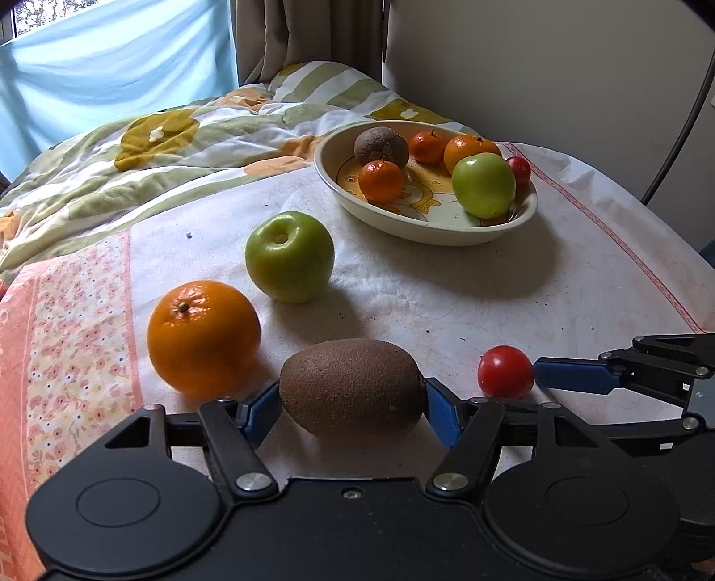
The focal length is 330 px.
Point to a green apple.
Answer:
(289,255)

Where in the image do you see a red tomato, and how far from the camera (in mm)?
(505,372), 159 mm

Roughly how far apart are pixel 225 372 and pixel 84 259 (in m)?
0.21

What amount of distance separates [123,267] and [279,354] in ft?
0.52

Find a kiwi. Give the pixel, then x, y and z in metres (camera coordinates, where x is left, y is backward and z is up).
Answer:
(352, 386), at (0.000, -0.125, -0.029)

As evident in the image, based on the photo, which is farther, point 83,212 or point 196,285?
point 83,212

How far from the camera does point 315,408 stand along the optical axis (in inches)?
4.98

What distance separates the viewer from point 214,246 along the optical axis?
23.7cm

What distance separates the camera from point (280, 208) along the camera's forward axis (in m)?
0.27

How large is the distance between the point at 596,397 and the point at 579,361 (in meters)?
0.06

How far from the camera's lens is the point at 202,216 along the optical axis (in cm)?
25.9

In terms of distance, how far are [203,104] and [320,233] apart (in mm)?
1098

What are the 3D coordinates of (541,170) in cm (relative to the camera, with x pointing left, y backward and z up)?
(-24.6, -35.4, 18.2)

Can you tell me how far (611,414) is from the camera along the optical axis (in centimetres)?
16.4

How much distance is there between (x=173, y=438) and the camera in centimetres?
8.8

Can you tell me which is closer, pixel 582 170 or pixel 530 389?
pixel 530 389

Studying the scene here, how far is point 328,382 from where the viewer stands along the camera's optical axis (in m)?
0.13

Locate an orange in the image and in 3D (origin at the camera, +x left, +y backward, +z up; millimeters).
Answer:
[203, 337], at (67, -140, -12)

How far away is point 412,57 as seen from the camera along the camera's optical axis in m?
1.00

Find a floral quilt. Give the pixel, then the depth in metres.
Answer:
(148, 156), 0.645 metres

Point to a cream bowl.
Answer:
(428, 223)

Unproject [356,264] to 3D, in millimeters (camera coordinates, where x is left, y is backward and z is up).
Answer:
(-3, -230, 32)

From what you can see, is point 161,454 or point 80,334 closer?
point 161,454
